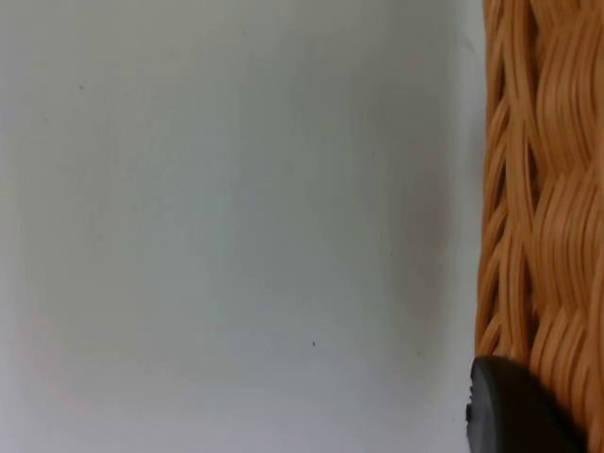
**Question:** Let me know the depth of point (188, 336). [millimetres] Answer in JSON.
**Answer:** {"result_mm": 278}

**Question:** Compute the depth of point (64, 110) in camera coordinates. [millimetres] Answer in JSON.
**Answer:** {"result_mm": 254}

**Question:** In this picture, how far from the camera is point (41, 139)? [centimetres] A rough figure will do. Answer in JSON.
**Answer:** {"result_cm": 25}

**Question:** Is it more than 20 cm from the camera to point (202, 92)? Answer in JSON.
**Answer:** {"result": true}

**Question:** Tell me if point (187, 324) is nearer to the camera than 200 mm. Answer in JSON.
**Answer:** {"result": false}

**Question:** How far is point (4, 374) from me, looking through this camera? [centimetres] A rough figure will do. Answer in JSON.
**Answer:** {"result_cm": 25}

